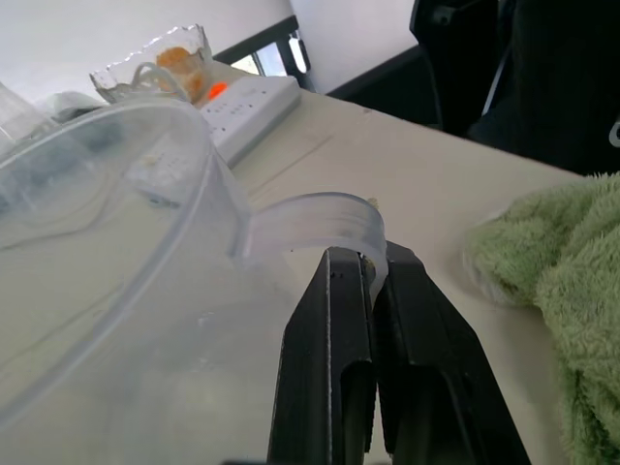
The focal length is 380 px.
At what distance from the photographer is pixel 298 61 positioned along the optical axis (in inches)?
35.54

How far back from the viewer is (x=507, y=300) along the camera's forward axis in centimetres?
17.8

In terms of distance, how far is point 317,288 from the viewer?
2.84 inches

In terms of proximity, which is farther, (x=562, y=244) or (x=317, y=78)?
(x=317, y=78)

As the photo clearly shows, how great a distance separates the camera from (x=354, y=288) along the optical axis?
0.230 feet

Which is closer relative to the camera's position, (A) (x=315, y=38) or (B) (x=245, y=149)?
(B) (x=245, y=149)

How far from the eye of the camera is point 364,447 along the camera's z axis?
6.2cm

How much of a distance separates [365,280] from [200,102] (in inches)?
19.14

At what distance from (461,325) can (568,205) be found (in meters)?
0.134

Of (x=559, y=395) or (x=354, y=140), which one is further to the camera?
(x=354, y=140)

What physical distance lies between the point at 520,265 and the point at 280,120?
0.296 m

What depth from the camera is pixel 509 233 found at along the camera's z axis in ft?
0.574

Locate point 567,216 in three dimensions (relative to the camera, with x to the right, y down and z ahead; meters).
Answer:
(0.113, -0.007, 0.164)

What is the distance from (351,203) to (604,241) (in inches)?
4.46

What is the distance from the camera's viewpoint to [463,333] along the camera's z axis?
6.4cm

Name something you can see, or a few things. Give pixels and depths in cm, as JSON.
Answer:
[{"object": "green cloth", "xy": [566, 291], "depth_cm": 14.2}]

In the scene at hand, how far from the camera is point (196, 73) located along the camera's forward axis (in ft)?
1.714

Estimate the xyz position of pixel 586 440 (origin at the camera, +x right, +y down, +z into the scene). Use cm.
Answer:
(9.4, 7.0, 12.7)
